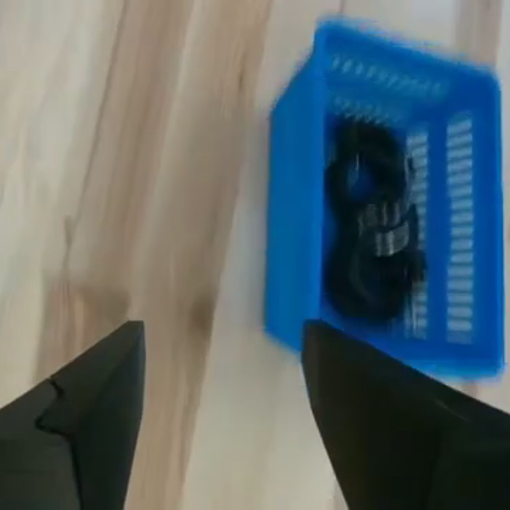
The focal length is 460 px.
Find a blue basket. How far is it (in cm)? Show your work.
Pixel: (370, 78)
Edge pixels: (270, 195), (502, 202)
Size in the image = sqrt((502 - 270)^2 + (202 - 195)^2) = 232 px
Actual size: about 11.2 cm
Distance = focal length * actual size / size in the image = 460 * 11.2 / 232 = 22.2 cm
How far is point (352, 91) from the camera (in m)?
0.240
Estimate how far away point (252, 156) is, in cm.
24.6
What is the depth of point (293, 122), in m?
0.221
